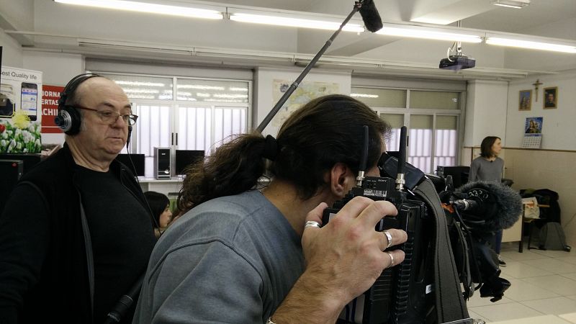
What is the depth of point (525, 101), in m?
7.918
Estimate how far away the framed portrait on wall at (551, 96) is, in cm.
733.6
